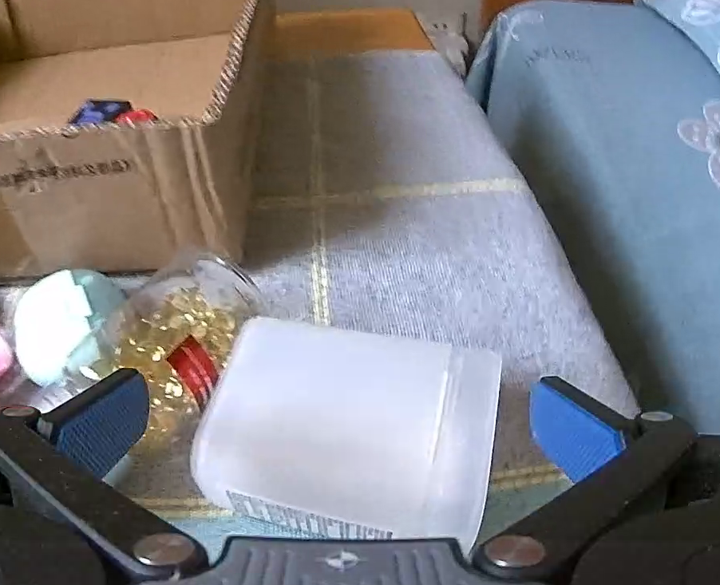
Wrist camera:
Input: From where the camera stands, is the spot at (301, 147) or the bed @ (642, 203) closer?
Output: The spot at (301, 147) is closer to the camera.
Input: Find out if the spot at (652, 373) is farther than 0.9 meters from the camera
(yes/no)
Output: No
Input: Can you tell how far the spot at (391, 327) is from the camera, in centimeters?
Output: 24.0 centimeters or so.
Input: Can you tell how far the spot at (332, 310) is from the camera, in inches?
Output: That's 9.7 inches.
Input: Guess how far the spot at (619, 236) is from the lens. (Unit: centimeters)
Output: I'd say 44.1 centimeters.
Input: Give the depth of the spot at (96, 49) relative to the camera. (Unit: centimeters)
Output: About 40.2 centimeters.
